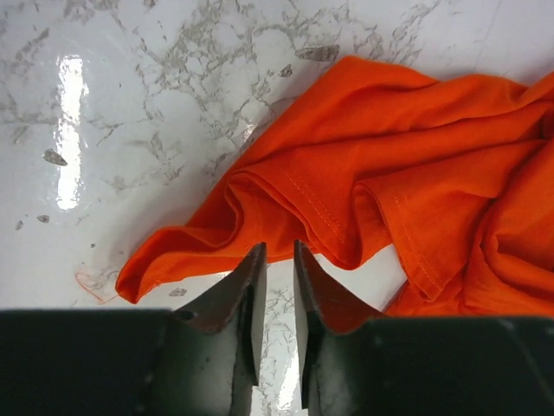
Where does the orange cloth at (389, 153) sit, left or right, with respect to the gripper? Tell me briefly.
Pretty sure it's right.
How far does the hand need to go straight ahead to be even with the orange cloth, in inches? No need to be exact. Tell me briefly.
Roughly 3 in.
